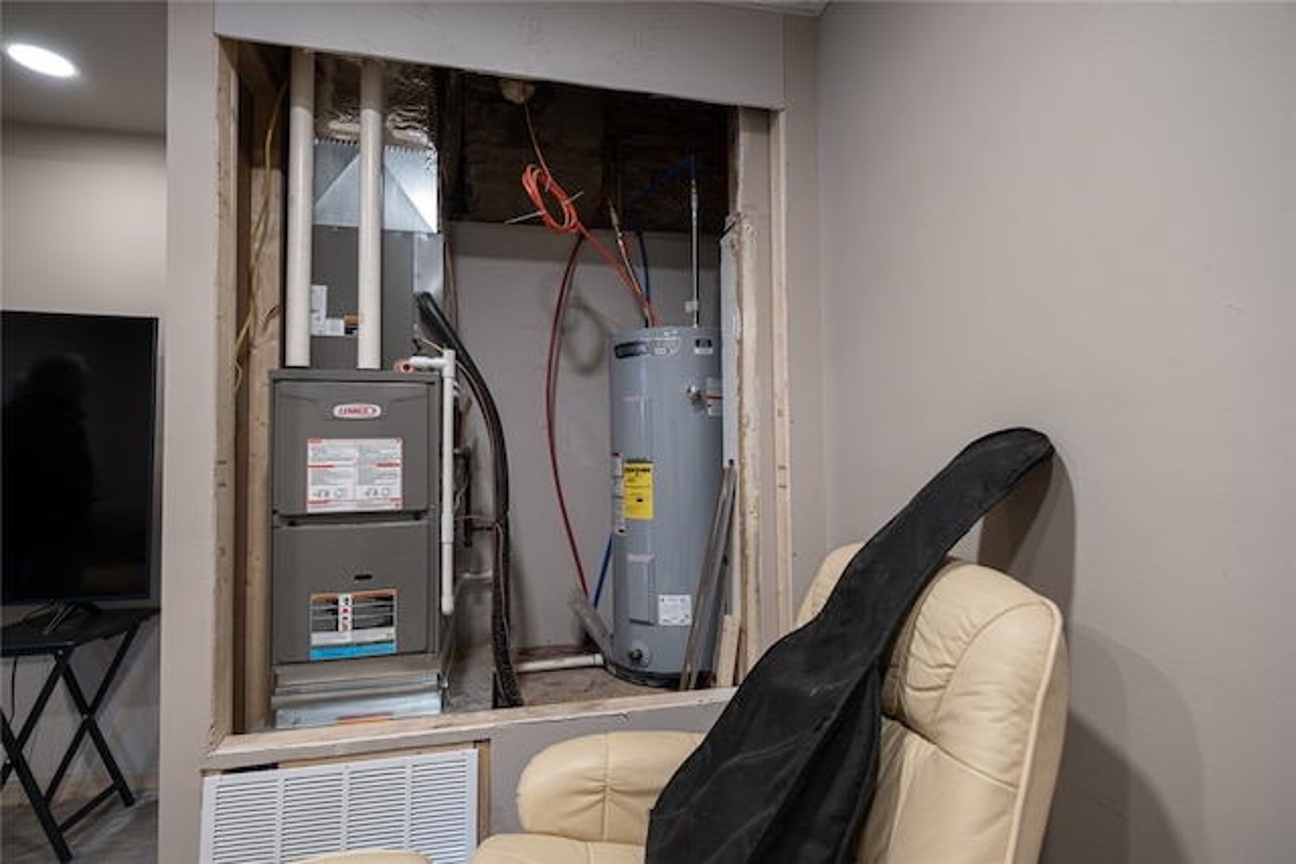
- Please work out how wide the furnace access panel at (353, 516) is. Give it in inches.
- roughly 16.9 inches
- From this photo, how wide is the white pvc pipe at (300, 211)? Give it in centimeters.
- I'd put it at 6.7 centimeters.
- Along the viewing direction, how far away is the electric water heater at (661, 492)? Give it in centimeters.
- 221.5 centimeters, roughly.
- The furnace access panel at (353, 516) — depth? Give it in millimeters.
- It's roughly 1801 millimeters from the lens.
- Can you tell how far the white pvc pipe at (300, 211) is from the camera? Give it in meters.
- About 1.827 meters.
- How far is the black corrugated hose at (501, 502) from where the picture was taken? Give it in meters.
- Depth: 2.219 meters.
